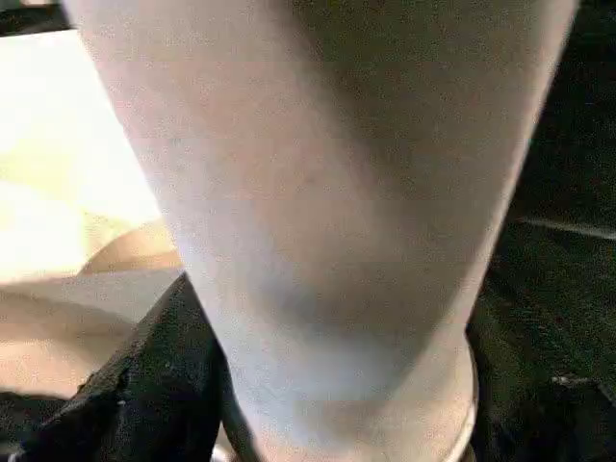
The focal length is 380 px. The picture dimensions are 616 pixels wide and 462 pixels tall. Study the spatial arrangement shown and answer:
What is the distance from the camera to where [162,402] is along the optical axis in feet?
0.204

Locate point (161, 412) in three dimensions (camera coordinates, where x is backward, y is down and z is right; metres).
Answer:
(-0.061, 0.029, -0.024)

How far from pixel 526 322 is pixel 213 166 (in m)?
0.064

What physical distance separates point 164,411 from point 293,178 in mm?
45

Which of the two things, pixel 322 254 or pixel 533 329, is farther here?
pixel 533 329

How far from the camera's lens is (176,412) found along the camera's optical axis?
6.3 centimetres

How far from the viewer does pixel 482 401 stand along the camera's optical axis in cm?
7.3

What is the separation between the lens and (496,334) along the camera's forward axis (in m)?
0.073

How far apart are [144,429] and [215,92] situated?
0.051 metres

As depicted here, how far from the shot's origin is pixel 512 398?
0.222ft

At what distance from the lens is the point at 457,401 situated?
0.240ft

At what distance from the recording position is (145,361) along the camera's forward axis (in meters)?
0.064

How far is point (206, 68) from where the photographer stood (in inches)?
1.54

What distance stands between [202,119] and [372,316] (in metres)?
0.035

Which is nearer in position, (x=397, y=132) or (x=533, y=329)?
(x=397, y=132)

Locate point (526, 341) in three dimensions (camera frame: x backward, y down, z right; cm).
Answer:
(-6.9, 2.0, 4.0)
